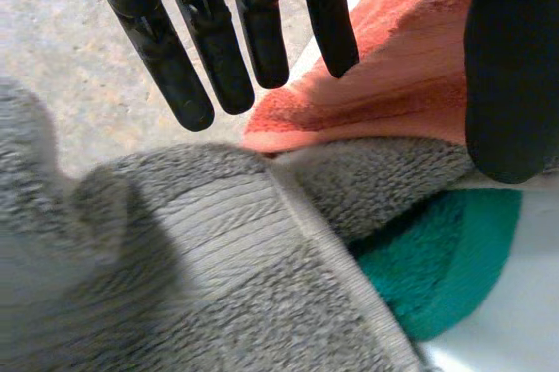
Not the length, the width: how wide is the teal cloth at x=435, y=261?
Probably around 3.6 cm.
